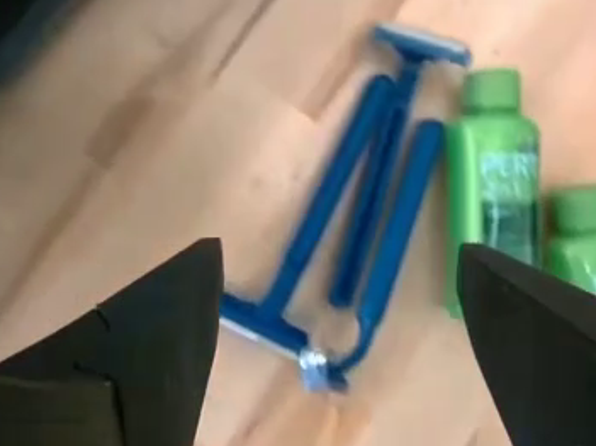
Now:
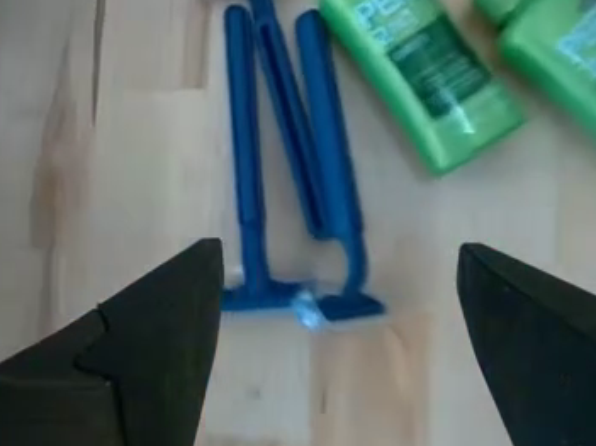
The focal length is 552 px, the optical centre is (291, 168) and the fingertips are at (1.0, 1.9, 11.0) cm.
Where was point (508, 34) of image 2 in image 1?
[564, 243]
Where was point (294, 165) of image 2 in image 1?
[349, 234]
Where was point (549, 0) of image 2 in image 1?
out of view
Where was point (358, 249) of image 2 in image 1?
[368, 337]
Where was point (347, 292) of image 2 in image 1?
[338, 365]
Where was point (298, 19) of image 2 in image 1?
[424, 121]
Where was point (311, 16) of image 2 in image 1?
[438, 128]
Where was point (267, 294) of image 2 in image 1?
[272, 325]
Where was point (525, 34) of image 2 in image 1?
[575, 252]
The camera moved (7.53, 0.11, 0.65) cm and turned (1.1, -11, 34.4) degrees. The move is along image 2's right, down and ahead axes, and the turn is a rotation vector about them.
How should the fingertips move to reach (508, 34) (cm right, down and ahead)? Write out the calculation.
In image 1: (564, 243)
Lens distortion: small
With the camera's turn undone = (564, 243) rotated by (-1.1, 11, -34.4) degrees = (703, 41)
Shift in x = 703 − 508 = 195 px
Pixels from centre = 703 − 291 = 412 px
Depth = (focal length × move right − pixels from centre × move ahead) ÷ shift = (552 × 7.53 − 412 × 0.65) ÷ 195 = (4156.56 − 267.8) ÷ 195 = 3888.76 ÷ 195 = 19.9 cm
Right of the camera = (x − centre x) × depth ÷ focal length = (508 − 291) × 19.9 ÷ 552 = 7.8 cm
Down from the camera = (y − centre y) × depth ÷ focal length = (34 − 168) × 19.9 ÷ 552 = -4.8 cm
From the fingertips = (right, down, depth) − fingertips = (7.8, -4.8, 19.9) − (1.0, 1.9, 11.0) = (6.8, -6.7, 8.9) cm
Would closing now pinch that exact spot? no
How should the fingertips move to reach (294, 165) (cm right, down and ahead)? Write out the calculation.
In image 1: (349, 234)
Lens distortion: small
With the camera's turn undone = (349, 234) rotated by (-1.1, 11, -34.4) degrees = (486, 169)
Shift in x = 486 − 294 = 192 px
Pixels from centre = 486 − 291 = 195 px
Depth = (focal length × move right − pixels from centre × move ahead) ÷ shift = (552 × 7.53 − 195 × 0.65) ÷ 192 = (4156.56 − 126.75) ÷ 192 = 4029.81 ÷ 192 = 21.0 cm
Right of the camera = (x − centre x) × depth ÷ focal length = (294 − 291) × 21.0 ÷ 552 = 0.1 cm
Down from the camera = (y − centre y) × depth ÷ focal length = (165 − 168) × 21.0 ÷ 552 = -0.1 cm
From the fingertips = (right, down, depth) − fingertips = (0.1, -0.1, 21.0) − (1.0, 1.9, 11.0) = (-0.9, -2.0, 10.0) cm
Would closing now pinch that exact spot? no
